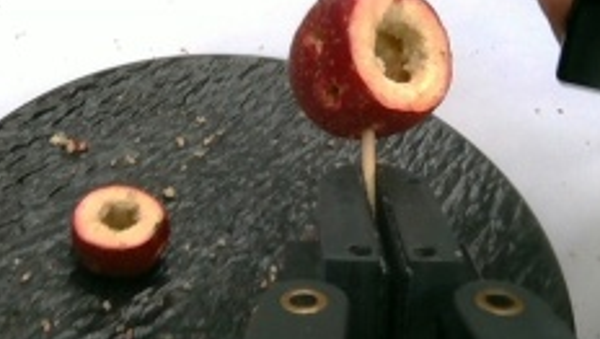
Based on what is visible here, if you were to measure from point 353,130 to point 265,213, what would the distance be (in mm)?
124

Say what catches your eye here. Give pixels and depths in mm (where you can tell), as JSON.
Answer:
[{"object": "cored red fruit", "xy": [122, 229], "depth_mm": 179}, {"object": "thin wooden skewer", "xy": [368, 161]}]

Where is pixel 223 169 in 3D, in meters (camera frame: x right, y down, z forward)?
(-0.030, 0.000, 0.220)

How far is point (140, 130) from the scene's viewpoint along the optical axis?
0.732 ft

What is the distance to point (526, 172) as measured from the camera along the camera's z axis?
0.881 ft

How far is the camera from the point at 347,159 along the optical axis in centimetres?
23.5

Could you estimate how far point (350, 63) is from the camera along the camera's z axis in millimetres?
80

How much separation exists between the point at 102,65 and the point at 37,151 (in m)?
0.084

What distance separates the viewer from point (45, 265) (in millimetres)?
173

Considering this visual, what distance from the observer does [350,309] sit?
0.076 m

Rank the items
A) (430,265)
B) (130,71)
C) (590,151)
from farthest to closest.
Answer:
(590,151) > (130,71) > (430,265)

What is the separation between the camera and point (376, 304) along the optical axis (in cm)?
7.7

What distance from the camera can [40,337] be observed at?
15.5 centimetres

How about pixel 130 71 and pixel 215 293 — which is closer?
pixel 215 293

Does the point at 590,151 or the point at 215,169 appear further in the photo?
the point at 590,151

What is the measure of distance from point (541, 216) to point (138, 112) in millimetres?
179

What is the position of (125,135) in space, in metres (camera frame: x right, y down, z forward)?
(-0.068, -0.013, 0.219)

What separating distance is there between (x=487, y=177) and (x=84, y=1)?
23.4cm
